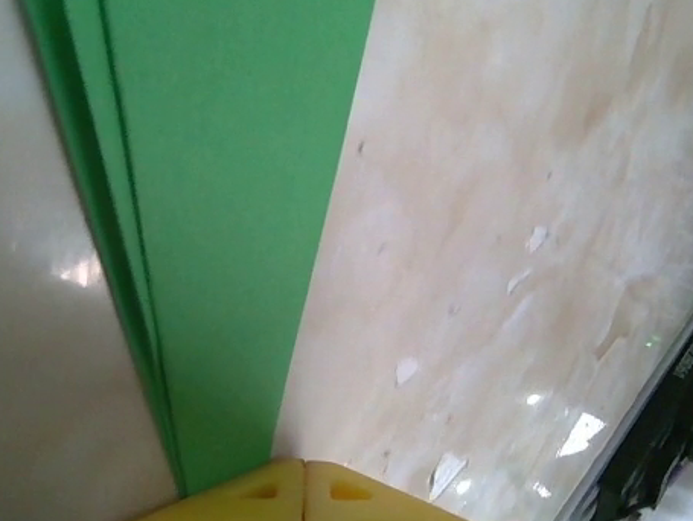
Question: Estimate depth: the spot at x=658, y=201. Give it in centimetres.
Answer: 20.1cm

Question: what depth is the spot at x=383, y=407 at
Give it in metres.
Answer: 0.107m

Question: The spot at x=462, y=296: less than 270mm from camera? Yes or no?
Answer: Yes

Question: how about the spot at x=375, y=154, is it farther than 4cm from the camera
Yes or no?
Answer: Yes

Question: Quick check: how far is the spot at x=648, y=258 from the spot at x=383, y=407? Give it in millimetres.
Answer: 146mm

